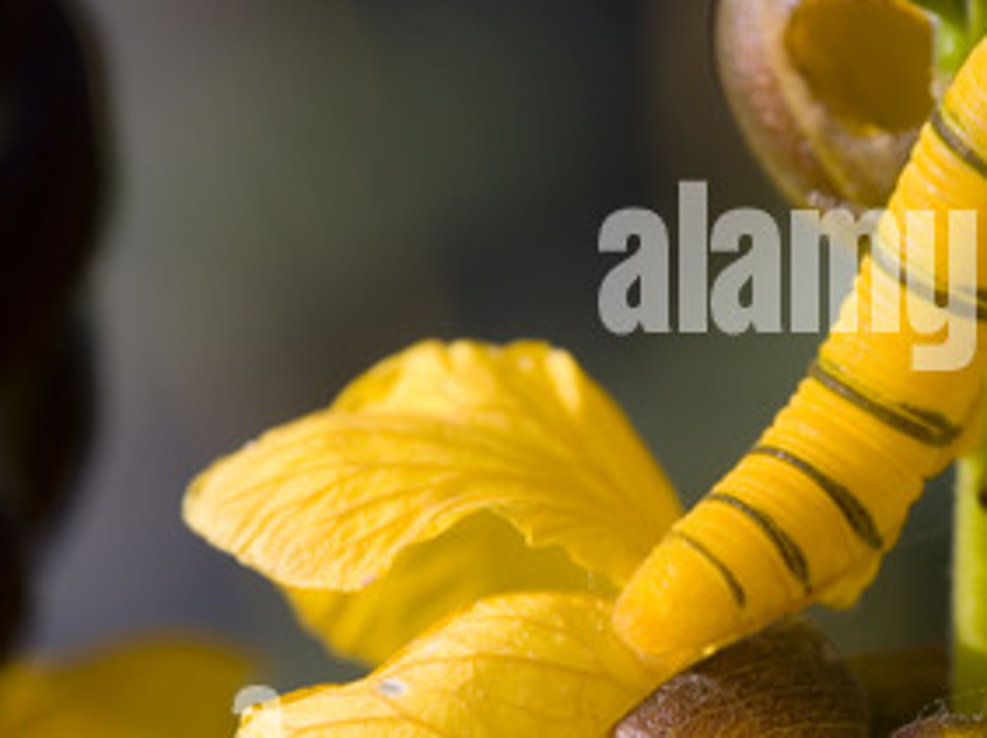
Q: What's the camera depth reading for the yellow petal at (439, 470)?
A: Estimated at 11.6 centimeters.
